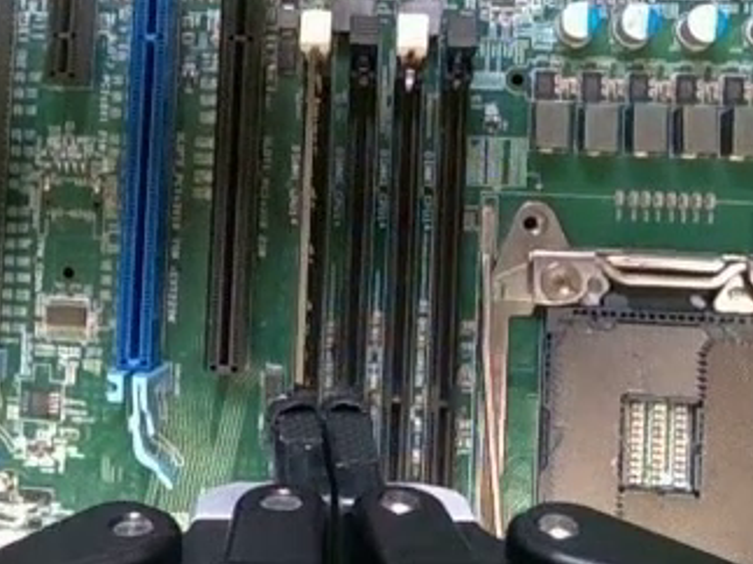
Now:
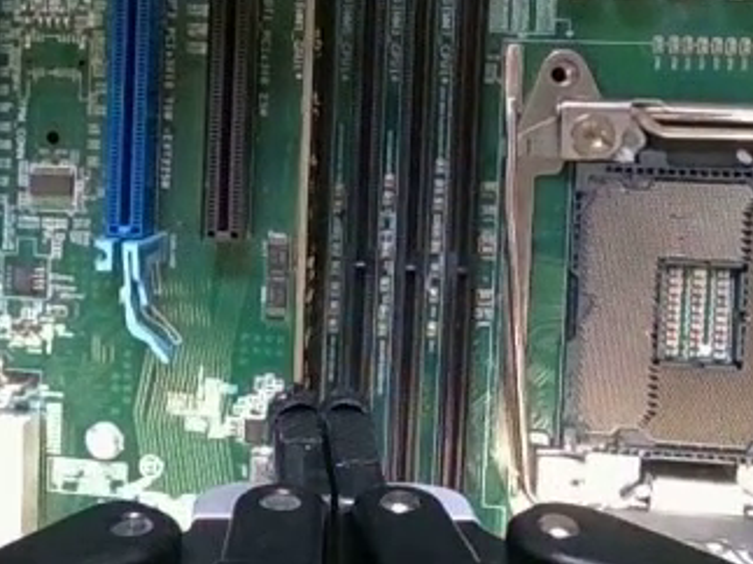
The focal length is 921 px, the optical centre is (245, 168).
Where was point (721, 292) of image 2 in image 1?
[679, 425]
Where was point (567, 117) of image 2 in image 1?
[538, 265]
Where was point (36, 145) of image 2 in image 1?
[52, 279]
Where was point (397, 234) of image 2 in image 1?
[384, 368]
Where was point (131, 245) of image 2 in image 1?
[140, 378]
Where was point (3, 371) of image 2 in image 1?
[18, 489]
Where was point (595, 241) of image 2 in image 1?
[564, 377]
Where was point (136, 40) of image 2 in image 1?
[147, 185]
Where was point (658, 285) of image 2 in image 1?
[622, 418]
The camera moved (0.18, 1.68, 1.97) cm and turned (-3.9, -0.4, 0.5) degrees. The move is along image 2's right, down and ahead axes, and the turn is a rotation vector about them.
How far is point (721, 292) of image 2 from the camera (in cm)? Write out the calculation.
Same point in image 1: (679, 425)
Lens distortion: small
Corrected for the turn = (679, 425) rotated by (3.9, 0.4, -0.5) degrees = (682, 356)
Disparity in y = 356 - 292 = 64 px
Pixels from centre = 356 - 168 = 188 px
Depth = (focal length · move down - pixels from centre · move ahead) / disparity = (921 · 1.68 - 188 · 1.97) / 64 = (1547.28 - 370.36) / 64 = 1176.92 / 64 = 18.4 cm
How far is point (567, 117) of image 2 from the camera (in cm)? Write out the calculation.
Same point in image 1: (538, 265)
Lens distortion: small
Corrected for the turn = (538, 265) rotated by (3.9, 0.4, -0.5) degrees = (544, 200)
Disparity in y = 200 - 117 = 83 px
Pixels from centre = 200 - 168 = 32 px
Depth = (focal length · move down - pixels from centre · move ahead) / disparity = (921 · 1.68 - 32 · 1.97) / 83 = (1547.28 - 63.04) / 83 = 1484.24 / 83 = 17.9 cm
